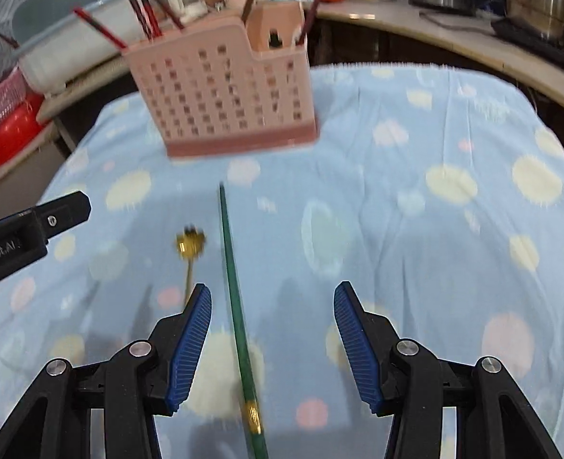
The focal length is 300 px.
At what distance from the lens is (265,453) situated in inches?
5.45

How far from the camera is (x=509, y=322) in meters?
0.155

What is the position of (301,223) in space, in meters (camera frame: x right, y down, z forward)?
(0.016, -0.004, 0.243)

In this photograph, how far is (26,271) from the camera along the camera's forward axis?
10.07 inches

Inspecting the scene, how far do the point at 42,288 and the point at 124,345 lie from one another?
14.2cm

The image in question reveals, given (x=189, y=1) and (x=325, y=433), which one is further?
(x=189, y=1)

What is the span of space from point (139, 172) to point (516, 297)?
40.2 cm

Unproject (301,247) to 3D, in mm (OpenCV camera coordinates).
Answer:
(15, 14, 229)

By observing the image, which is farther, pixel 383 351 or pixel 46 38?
pixel 46 38

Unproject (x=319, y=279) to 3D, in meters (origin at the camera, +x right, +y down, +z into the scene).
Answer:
(0.027, 0.035, 0.210)

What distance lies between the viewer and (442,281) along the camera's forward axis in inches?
7.40

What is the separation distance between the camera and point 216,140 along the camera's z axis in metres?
0.313

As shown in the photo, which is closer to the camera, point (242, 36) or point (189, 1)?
point (242, 36)

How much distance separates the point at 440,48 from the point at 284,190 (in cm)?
53.9

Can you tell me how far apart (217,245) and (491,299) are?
21.7 centimetres

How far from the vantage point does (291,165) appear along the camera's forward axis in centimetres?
29.0

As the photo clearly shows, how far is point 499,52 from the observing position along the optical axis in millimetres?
407

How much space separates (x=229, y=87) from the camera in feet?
0.860

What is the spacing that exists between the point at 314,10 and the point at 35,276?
0.411 meters

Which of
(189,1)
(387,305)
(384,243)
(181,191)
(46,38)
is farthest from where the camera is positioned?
(189,1)

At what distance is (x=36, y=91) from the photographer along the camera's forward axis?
521 mm

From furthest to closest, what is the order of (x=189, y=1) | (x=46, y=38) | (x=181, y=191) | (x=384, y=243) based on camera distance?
(x=189, y=1) > (x=46, y=38) > (x=181, y=191) > (x=384, y=243)

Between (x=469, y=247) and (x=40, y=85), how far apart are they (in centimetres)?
90.3
